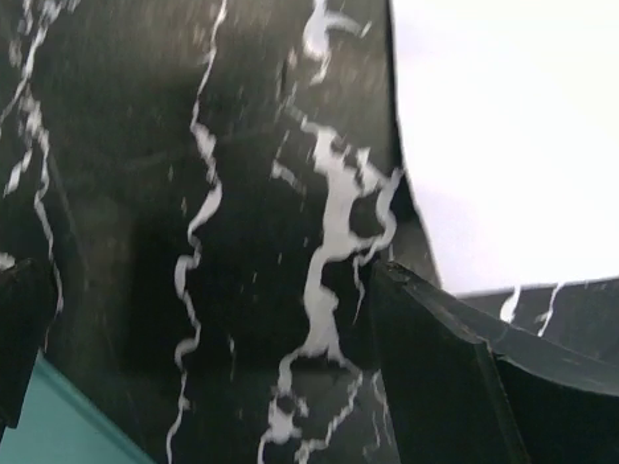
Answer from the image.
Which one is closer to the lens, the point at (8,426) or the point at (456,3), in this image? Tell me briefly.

Closer: the point at (8,426)

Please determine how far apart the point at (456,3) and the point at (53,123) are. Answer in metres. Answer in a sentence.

It's about 0.104 m.

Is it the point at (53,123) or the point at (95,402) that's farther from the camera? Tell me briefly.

The point at (95,402), by depth.

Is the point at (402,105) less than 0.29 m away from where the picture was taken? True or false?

true

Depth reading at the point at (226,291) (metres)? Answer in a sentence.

I'd say 0.154 m.

